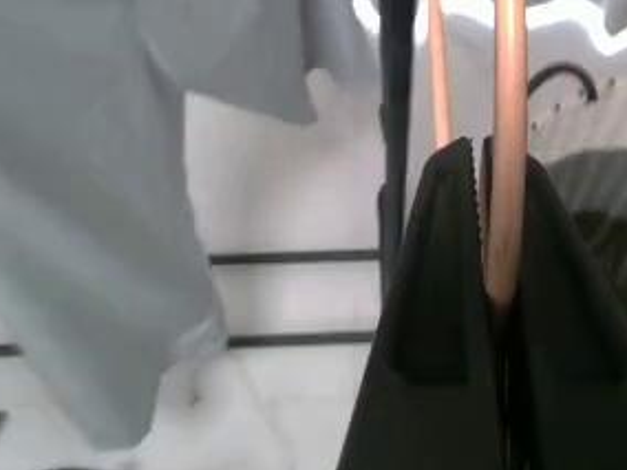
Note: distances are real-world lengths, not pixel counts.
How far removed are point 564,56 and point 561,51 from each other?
0.010 metres

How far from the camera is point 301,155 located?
1.292 metres

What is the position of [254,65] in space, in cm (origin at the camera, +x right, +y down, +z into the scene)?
(-5.8, -17.5, 73.9)

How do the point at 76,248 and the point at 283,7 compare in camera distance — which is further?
the point at 283,7

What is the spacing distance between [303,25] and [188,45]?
22.5 cm

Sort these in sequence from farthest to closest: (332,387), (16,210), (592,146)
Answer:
(332,387)
(592,146)
(16,210)

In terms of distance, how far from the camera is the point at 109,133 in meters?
0.618

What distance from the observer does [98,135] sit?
1.990ft

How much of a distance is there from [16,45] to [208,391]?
0.724 meters

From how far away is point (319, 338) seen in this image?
1142mm

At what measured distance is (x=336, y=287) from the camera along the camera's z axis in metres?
1.179

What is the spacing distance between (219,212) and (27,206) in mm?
716

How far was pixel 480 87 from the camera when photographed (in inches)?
52.77

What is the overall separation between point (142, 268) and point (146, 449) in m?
0.487

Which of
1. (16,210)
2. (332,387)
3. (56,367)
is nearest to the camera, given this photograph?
(16,210)

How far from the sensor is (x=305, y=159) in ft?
4.219

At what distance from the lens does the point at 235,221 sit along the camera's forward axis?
125.1cm

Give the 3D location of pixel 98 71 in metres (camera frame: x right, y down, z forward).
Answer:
(-0.165, -0.128, 0.575)

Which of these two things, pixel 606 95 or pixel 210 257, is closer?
pixel 606 95

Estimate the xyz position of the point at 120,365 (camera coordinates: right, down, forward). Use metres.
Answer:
(-0.185, 0.126, 0.742)

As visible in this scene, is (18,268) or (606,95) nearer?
(18,268)

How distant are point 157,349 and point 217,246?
0.434 m

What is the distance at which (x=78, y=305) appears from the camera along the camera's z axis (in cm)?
65.1
